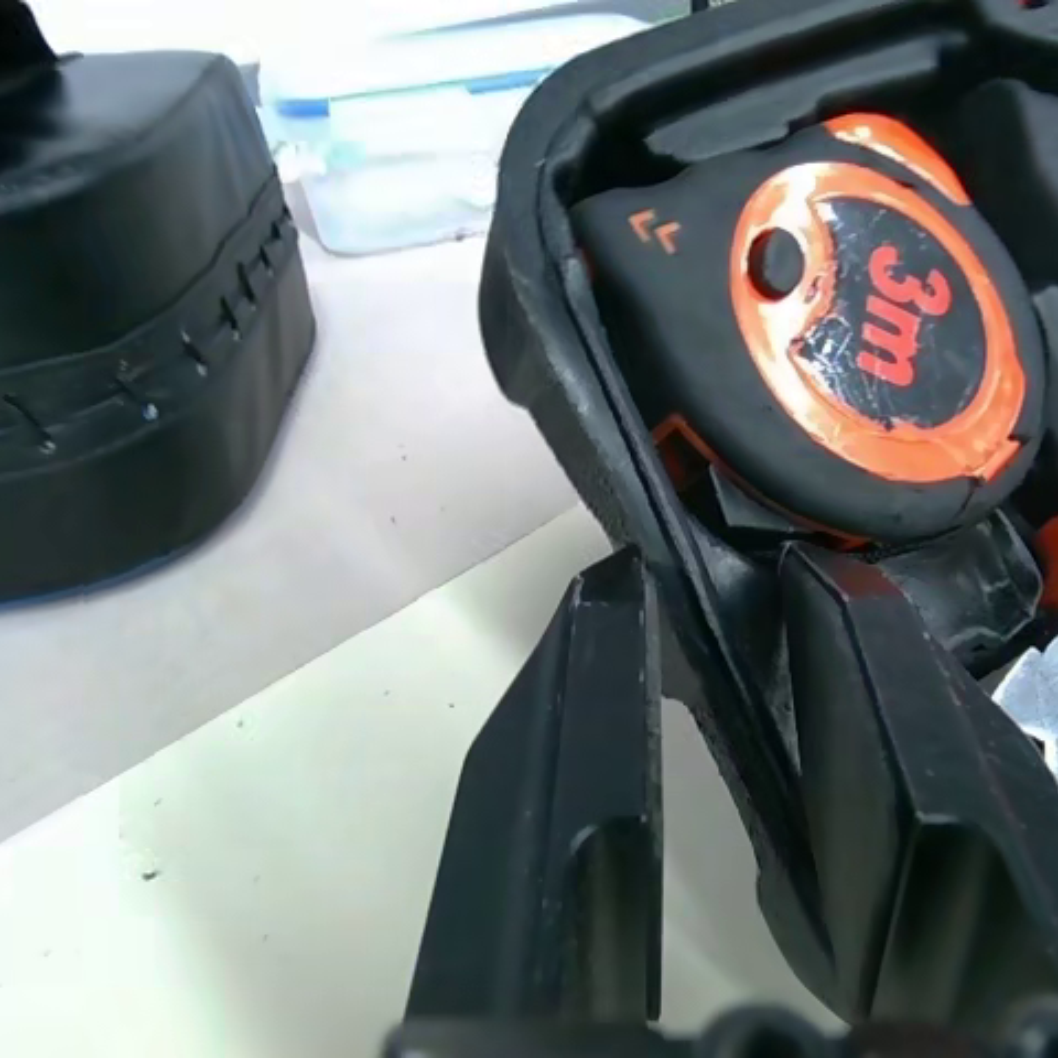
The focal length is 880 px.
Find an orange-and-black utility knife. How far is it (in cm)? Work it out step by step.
Pixel: (816, 314)
Edges: (765, 150), (889, 541)
Span in pixels = √((889 - 765)² + (541 - 150)²) = 410 px
Actual span ≈ 5.1 cm
Depth = focal length · actual span / span in pixels = 880 · 5.1 / 410 = 10.9 cm
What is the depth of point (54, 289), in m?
0.184
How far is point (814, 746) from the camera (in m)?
0.085
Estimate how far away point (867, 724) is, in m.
0.068
